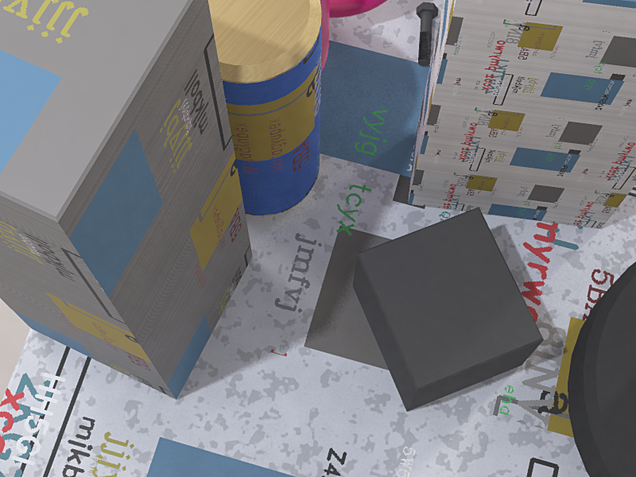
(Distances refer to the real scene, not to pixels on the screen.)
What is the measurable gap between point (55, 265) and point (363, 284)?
0.546 ft

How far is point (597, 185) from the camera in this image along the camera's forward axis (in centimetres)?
42.0

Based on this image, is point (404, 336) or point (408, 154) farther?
point (408, 154)

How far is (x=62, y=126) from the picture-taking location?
0.790ft

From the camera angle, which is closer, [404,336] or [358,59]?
[404,336]

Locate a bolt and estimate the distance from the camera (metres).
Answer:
(425, 31), 0.490 metres

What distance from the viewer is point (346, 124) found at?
48.1 cm

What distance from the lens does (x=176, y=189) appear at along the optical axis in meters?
0.307

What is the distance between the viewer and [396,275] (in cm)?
40.7

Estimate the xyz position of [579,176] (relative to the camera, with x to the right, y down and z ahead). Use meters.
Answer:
(0.107, -0.025, 0.415)

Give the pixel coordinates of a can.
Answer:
(272, 96)

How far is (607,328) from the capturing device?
41.2 cm

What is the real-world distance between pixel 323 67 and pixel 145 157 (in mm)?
234

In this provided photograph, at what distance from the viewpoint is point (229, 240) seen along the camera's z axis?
1.317 feet

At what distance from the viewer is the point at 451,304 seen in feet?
1.321

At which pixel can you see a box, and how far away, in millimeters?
(444,308), 402 millimeters

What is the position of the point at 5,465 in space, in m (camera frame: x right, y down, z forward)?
(-0.131, 0.095, 0.427)

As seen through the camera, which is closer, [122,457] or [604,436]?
[604,436]

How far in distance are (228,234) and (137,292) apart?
85 mm

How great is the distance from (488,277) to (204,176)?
0.135 metres
